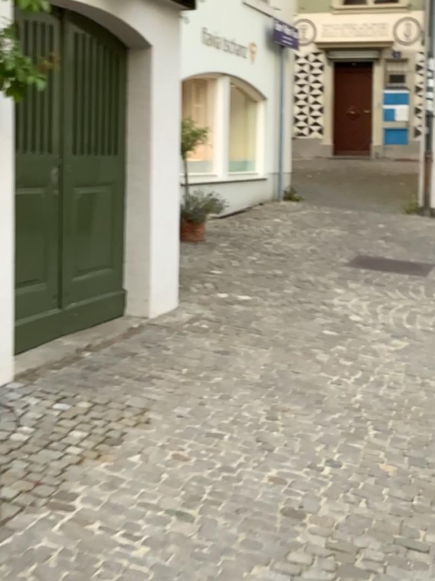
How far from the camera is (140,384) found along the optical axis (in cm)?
470

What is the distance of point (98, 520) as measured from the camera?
3236 mm

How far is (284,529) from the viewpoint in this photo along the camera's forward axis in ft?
10.8

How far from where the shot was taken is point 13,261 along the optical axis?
446 cm

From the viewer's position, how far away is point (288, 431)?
421 centimetres

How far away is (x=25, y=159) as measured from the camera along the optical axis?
4630 mm

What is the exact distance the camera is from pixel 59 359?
4996 millimetres

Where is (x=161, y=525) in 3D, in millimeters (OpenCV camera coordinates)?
(-192, 807, 3237)

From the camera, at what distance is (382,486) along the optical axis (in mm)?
3708

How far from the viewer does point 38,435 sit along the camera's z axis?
3.92m
